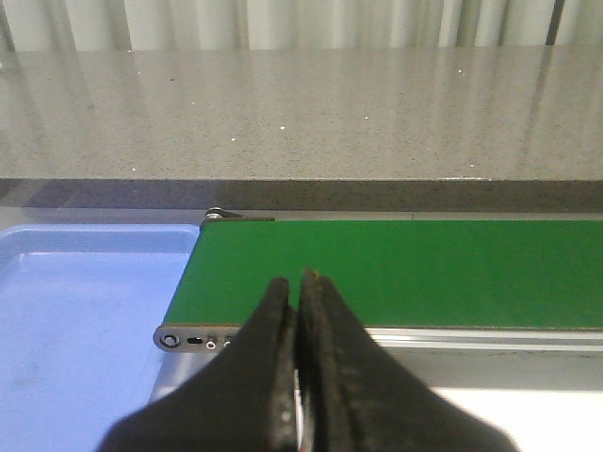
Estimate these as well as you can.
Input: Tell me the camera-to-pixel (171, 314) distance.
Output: 377 mm or so.
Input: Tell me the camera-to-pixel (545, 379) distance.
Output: 395 mm or so.
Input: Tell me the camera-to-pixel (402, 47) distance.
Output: 1080 mm or so.
